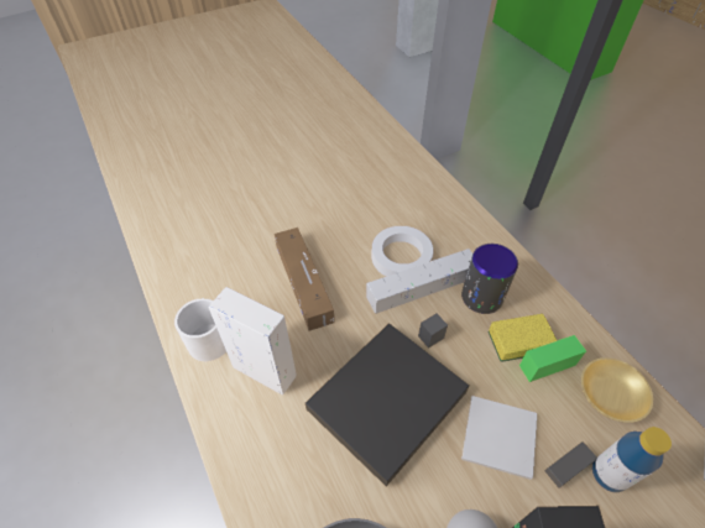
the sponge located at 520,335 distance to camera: 79.3 centimeters
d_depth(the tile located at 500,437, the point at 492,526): 11.8 centimeters
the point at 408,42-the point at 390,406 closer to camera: The point at 390,406
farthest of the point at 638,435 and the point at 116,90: The point at 116,90
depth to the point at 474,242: 95.9 centimeters
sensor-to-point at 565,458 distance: 68.7 centimeters
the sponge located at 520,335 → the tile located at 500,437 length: 16.6 centimeters
